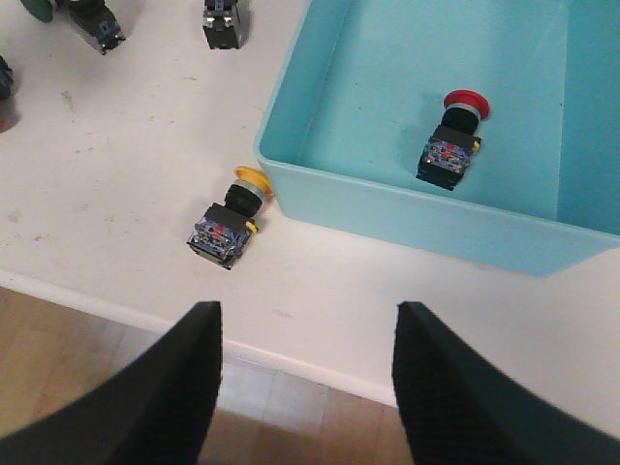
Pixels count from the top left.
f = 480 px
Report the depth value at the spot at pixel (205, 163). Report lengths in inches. The camera is 16.8 inches from the spot at pixel (205, 163).
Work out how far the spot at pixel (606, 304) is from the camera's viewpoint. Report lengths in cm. I'd say 37.1 centimetres.
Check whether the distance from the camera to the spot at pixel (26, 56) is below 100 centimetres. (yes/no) yes
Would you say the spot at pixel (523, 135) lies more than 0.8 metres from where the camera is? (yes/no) no
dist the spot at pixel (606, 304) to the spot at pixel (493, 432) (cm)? roughly 37.2 centimetres
